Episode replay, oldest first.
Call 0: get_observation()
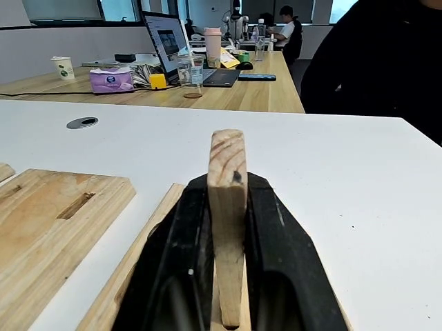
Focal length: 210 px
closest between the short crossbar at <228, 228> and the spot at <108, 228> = the short crossbar at <228, 228>
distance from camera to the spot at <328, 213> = 8.6in
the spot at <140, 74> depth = 30.0in
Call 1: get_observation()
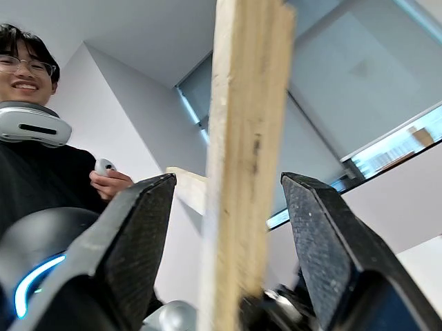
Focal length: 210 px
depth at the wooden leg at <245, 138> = 4.2in
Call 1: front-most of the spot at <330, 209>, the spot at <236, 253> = the spot at <330, 209>
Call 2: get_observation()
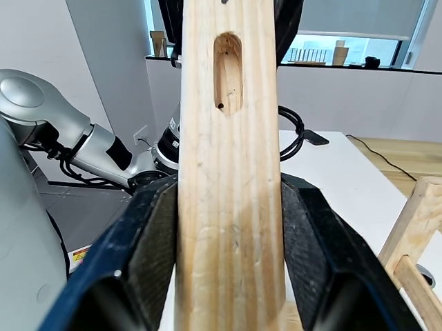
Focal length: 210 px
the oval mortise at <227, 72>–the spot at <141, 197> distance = 2.6in
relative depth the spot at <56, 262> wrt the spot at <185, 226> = 7.9in
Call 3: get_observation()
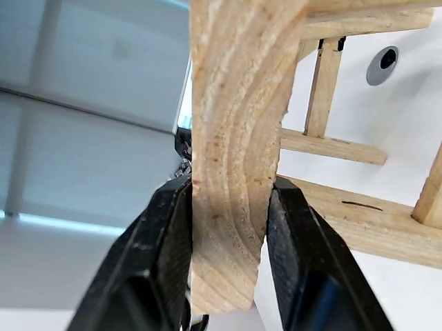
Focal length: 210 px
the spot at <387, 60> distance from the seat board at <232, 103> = 15.1in
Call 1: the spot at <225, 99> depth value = 4.0in
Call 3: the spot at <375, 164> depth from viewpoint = 11.5in
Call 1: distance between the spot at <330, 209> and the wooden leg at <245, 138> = 2.2in
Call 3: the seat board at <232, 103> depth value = 2.8in
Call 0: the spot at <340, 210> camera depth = 8.7in
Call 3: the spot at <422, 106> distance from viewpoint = 10.1in
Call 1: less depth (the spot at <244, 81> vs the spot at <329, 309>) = the spot at <329, 309>
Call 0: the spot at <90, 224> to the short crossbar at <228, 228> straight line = 7.0in
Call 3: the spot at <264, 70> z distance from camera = 2.7in
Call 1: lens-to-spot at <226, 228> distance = 4.3in
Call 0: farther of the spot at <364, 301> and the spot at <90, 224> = the spot at <90, 224>
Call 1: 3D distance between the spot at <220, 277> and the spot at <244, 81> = 4.0in
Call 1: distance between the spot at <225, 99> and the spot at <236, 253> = 3.2in
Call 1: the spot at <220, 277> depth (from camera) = 4.4in
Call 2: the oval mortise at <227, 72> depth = 3.7in
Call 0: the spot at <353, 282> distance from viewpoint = 6.4in
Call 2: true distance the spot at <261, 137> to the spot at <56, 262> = 13.1in
